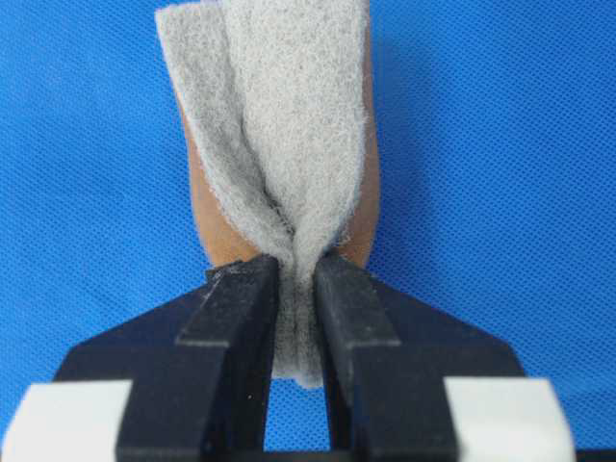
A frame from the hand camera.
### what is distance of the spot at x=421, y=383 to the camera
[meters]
0.077 m

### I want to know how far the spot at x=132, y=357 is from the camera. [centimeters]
8.1 cm

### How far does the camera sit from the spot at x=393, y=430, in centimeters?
6.9 cm

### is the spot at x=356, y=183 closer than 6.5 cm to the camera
No

